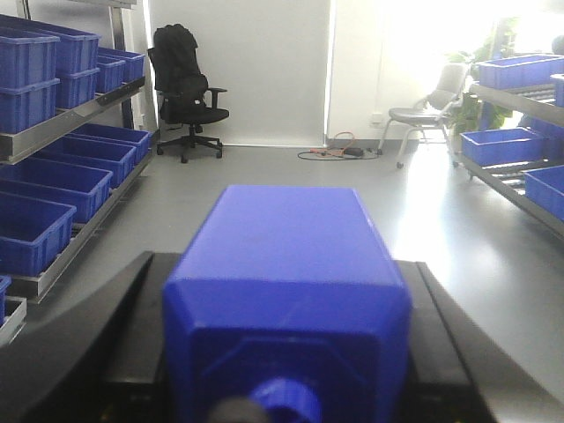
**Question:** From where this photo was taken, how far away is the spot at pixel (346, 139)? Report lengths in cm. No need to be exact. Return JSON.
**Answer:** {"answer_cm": 375}

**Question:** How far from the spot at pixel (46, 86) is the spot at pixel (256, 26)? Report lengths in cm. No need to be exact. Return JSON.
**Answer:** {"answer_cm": 223}

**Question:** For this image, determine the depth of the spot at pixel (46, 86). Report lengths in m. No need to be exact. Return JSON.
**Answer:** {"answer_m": 1.58}

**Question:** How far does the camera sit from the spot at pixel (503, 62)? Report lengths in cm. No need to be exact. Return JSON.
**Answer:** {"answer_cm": 277}

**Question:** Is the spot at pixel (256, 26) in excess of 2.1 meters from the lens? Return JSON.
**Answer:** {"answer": true}

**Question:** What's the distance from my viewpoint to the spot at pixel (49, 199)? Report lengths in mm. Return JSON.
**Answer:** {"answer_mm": 1901}

